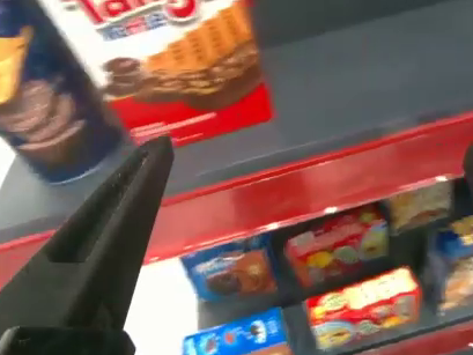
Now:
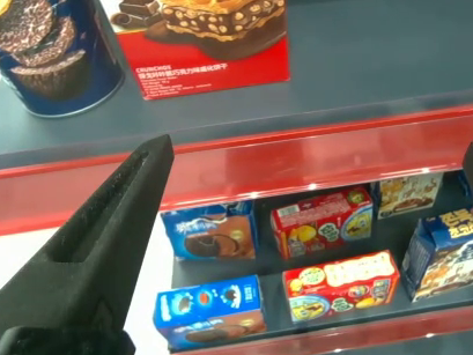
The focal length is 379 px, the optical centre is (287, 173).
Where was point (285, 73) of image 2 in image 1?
[269, 113]
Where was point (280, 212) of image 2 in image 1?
[294, 241]
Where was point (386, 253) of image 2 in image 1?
[405, 269]
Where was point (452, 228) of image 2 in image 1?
[465, 235]
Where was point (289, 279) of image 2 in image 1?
[311, 307]
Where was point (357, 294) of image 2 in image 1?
[381, 314]
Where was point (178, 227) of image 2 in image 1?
[198, 268]
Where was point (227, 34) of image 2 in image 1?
[209, 87]
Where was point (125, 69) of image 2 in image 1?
[121, 132]
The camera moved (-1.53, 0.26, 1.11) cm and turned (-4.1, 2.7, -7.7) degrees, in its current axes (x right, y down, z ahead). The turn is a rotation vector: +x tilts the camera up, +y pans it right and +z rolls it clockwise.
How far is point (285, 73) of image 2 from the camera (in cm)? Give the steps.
Same point in image 1: (269, 113)
Lens distortion: small
Without the rotation = (269, 113) rotated by (4.1, -2.7, 7.7) degrees = (261, 82)
Parallax in x = 261 - 285 = -24 px
Pixels from centre = 261 - 287 = -26 px
Depth = (focal length × move right - pixels from centre × move ahead) / parallax = (379 × (-1.53) - (-26) × 1.11) / (-24) = (-579.87 - (-28.86)) / (-24) = -551.01 / (-24) = 23.0 cm
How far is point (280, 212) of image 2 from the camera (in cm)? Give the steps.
Same point in image 1: (294, 241)
Lens distortion: small
Without the rotation = (294, 241) rotated by (4.1, -2.7, 7.7) degrees = (269, 213)
Parallax in x = 269 - 280 = -11 px
Pixels from centre = 269 - 287 = -18 px
Depth = (focal length × move right - pixels from centre × move ahead) / parallax = (379 × (-1.53) - (-18) × 1.11) / (-11) = (-579.87 - (-19.98)) / (-11) = -559.89 / (-11) = 50.9 cm
